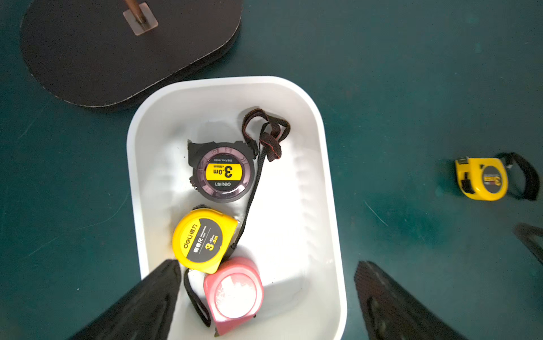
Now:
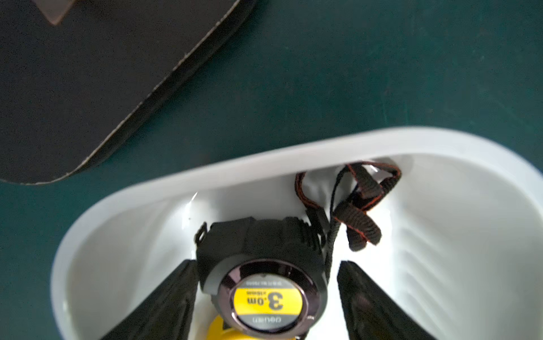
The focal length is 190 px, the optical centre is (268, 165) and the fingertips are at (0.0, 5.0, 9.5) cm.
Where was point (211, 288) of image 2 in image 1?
[194, 165]
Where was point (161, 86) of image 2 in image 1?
[182, 69]
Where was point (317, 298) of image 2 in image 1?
[250, 167]
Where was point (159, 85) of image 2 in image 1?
[182, 68]
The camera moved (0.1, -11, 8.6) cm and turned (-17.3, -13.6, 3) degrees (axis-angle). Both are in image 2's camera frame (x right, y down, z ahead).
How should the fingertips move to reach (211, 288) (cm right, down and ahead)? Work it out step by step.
Same point in image 1: (194, 165)
Lens distortion: small
Without the rotation = (194, 165) rotated by (17.3, 13.6, -3) degrees = (239, 110)
Parallax in y = 110 − 288 = -178 px
Pixels from centre = 110 − 165 = -55 px
Depth = (focal length × move down − pixels from centre × move ahead) ÷ parallax = (190 × (-11) − (-55) × 8.6) ÷ (-178) = (-2090 − (-473)) ÷ (-178) = -1617 ÷ (-178) = 9.1 cm
Right of the camera ≈ -2.7 cm
Down from the camera ≈ 5.5 cm
Offset = (right, down, depth) − fingertips = (-2.7, 5.5, 9.1) − (0.0, 5.0, 9.5) = (-2.7, 0.5, -0.4) cm
Between the fingers? maybe
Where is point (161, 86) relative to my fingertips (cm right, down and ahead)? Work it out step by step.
Same point in image 1: (182, 69)
Lens distortion: small, but non-square pixels can throw off triangulation
Estimated depth ≈ 8.9 cm
Right of the camera ≈ -5.0 cm
Down from the camera ≈ -3.4 cm
Offset = (right, down, depth) − fingertips = (-5.0, -3.4, 8.9) − (0.0, 5.0, 9.5) = (-5.0, -8.4, -0.6) cm
Between the fingers? no
